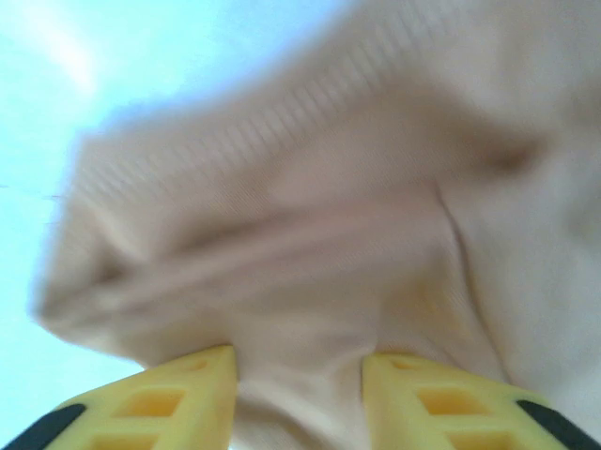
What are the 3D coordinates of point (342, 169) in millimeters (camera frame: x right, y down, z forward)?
(10, -12, 79)

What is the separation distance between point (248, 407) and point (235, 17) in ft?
0.315

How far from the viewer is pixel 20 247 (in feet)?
0.316

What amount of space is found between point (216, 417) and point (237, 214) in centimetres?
4.3

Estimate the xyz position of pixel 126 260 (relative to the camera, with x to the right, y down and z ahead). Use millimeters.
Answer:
(-43, 9, 93)

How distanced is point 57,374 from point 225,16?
11.1 cm

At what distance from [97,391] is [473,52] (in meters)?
0.095

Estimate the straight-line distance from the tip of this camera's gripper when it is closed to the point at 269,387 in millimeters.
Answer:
12

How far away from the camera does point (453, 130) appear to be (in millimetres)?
73

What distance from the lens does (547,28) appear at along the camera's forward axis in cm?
6.5

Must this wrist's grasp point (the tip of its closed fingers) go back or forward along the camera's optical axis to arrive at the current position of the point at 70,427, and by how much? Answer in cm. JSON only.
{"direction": "back", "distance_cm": 3.5}

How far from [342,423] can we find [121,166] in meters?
0.087

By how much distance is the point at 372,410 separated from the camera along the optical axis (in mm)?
82

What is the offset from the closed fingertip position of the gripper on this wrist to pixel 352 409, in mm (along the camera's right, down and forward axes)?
(15, 14, 5)

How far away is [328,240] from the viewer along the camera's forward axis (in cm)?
8.2

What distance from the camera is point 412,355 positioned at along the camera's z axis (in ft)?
0.300

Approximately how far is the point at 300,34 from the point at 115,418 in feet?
0.249

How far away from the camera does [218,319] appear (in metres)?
0.091

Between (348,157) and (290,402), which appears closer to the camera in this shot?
(348,157)

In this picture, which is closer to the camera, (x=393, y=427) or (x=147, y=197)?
(x=393, y=427)

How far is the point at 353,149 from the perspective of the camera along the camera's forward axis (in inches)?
3.03

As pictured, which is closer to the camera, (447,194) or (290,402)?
(447,194)

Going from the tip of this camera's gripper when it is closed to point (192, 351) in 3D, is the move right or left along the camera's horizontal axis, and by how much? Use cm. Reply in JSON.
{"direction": "left", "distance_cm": 2.8}

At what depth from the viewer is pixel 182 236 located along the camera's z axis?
0.291ft

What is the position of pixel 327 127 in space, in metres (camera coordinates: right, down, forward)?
(0.007, -0.020, 0.076)
